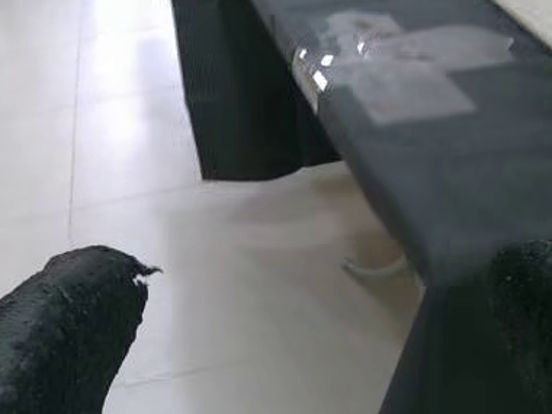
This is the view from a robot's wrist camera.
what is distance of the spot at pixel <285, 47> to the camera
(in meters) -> I'd estimate 0.393 m.
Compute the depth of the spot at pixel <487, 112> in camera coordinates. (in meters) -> The camera is 0.286 m from the spot at pixel <487, 112>.
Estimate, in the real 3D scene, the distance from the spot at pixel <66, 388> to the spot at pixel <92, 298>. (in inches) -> Just about 0.6 in.
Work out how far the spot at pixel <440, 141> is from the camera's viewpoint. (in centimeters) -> Somewhere near 26.9 cm.
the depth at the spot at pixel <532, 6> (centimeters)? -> Approximately 35.7 cm.
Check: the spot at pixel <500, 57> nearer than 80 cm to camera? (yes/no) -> yes
